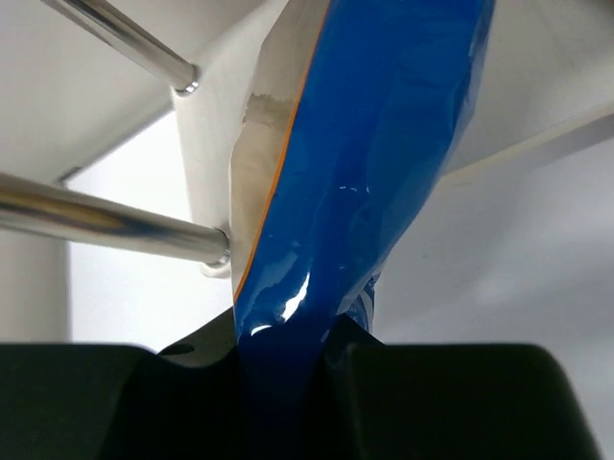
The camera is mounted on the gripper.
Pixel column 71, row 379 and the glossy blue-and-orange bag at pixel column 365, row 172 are 5.7 centimeters apart.
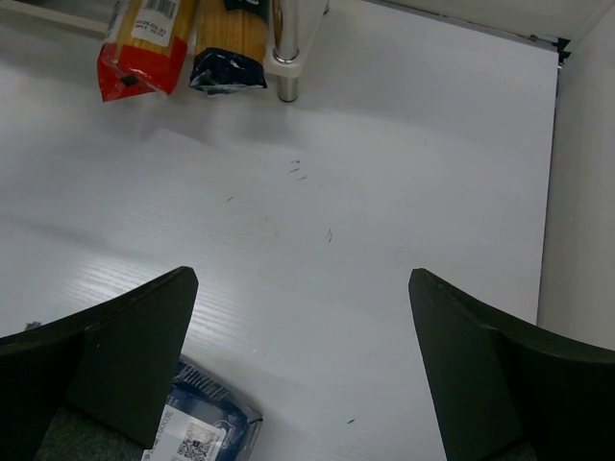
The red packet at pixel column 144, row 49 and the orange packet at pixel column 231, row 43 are 8.3 centimeters apart.
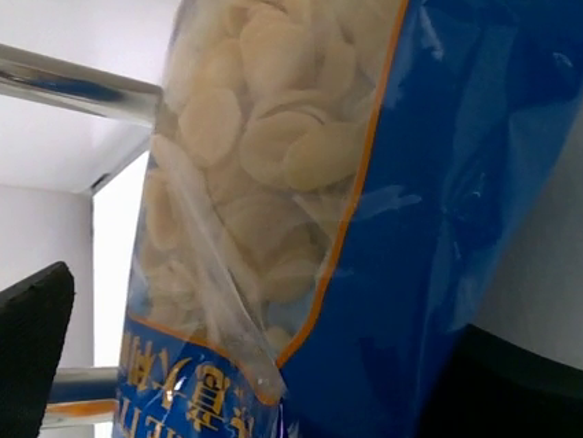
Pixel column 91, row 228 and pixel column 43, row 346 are 53.6 centimeters apart.
